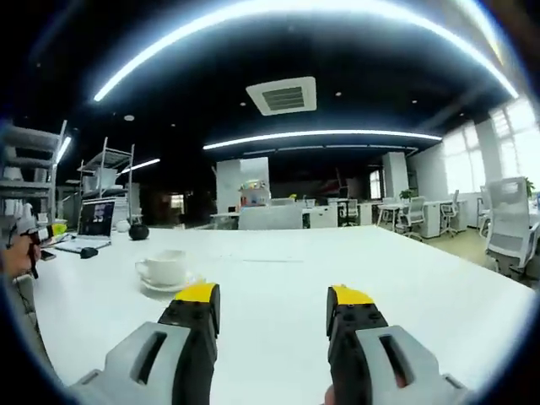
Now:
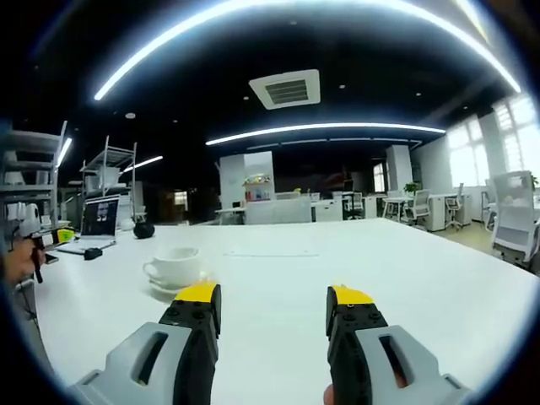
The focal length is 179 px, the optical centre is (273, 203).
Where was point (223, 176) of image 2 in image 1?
[219, 181]
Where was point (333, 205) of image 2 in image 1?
[328, 211]
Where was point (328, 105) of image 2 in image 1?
[325, 112]
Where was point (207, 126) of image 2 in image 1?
[204, 131]
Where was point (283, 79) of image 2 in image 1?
[280, 86]
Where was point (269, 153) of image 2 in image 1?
[265, 159]
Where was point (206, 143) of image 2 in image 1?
[203, 148]
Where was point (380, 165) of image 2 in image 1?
[376, 172]
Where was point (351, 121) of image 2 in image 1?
[347, 128]
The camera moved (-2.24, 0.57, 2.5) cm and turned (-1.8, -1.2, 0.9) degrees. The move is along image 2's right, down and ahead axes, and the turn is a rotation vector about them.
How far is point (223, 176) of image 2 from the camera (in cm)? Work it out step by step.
Same point in image 1: (219, 181)
Lens distortion: small
Corrected for the turn = (219, 181) rotated by (1.8, 1.2, -0.9) degrees = (222, 176)
Parallax in x = 222 - 223 = -1 px, too small to triangulate
Estimated depth ≈ 558.9 cm
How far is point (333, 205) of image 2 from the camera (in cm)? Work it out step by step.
Same point in image 1: (328, 211)
Lens distortion: small
Corrected for the turn = (328, 211) rotated by (1.8, 1.2, -0.9) degrees = (332, 205)
Parallax in x = 332 - 333 = -1 px, too small to triangulate
Estimated depth ≈ 316.8 cm
